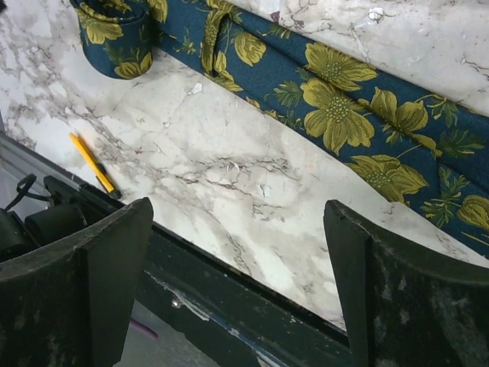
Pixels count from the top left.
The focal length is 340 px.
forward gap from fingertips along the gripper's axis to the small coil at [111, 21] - 13.9 cm
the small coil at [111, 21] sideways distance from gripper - Left 8.8 cm
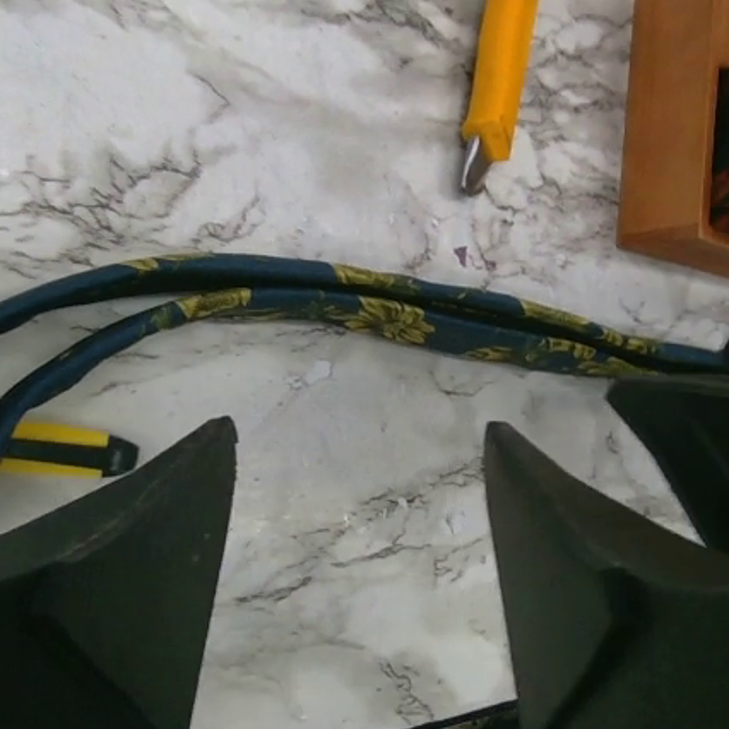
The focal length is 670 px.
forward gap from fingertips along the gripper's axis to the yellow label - 3.3 cm
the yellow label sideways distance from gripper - Left 9.5 cm
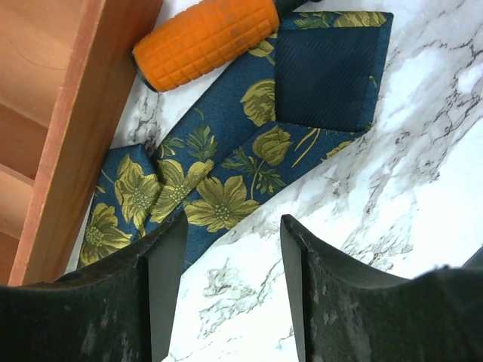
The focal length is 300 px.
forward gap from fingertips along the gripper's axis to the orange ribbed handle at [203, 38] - 4.4 cm
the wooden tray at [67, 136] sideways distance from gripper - Left 6.4 cm
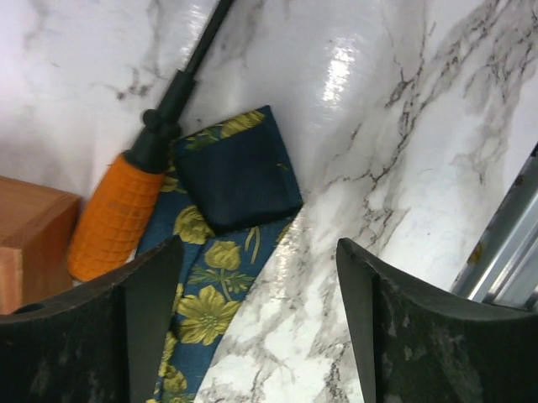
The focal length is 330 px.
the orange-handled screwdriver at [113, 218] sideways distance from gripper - Left 6.2 cm
